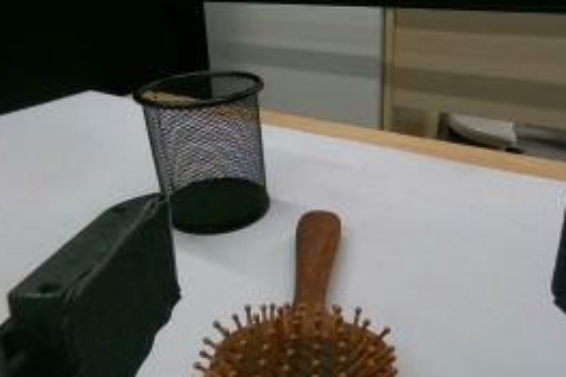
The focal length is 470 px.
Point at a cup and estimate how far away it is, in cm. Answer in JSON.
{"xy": [202, 112], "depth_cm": 29.8}
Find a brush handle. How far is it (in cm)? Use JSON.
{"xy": [318, 230], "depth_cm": 30.1}
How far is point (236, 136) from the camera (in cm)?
32.0
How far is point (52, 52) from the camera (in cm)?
118.9
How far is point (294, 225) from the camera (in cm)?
34.5
